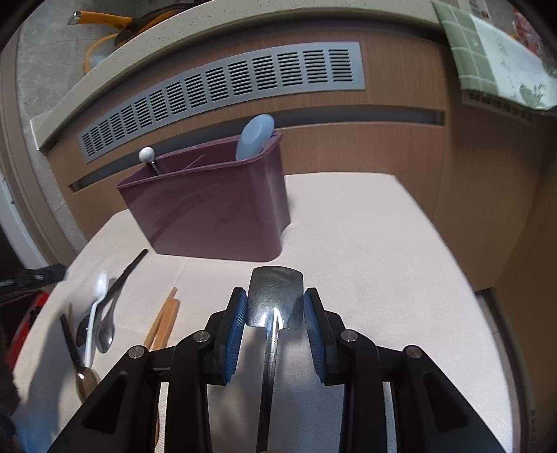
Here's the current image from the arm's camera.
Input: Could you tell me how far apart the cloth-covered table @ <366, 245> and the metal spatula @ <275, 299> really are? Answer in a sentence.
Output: The actual distance between the cloth-covered table @ <366, 245> and the metal spatula @ <275, 299> is close to 0.125 meters.
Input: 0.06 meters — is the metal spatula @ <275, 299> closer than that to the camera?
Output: no
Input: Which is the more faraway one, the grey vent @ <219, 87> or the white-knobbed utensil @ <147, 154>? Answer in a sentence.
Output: Ranking the grey vent @ <219, 87> and the white-knobbed utensil @ <147, 154> by depth, the farther comes out as the grey vent.
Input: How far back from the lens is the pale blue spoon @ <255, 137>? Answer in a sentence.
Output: Seen from the camera, the pale blue spoon @ <255, 137> lies at a depth of 0.202 meters.
